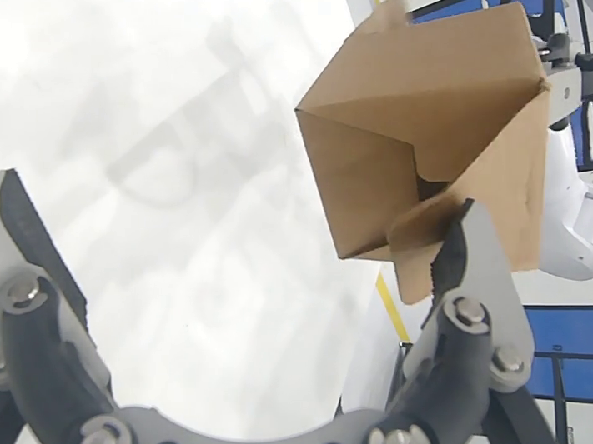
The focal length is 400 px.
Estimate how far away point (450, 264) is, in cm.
10.3
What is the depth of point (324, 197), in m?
0.174
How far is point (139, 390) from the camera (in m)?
0.252
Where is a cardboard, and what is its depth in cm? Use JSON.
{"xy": [428, 118], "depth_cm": 13.6}
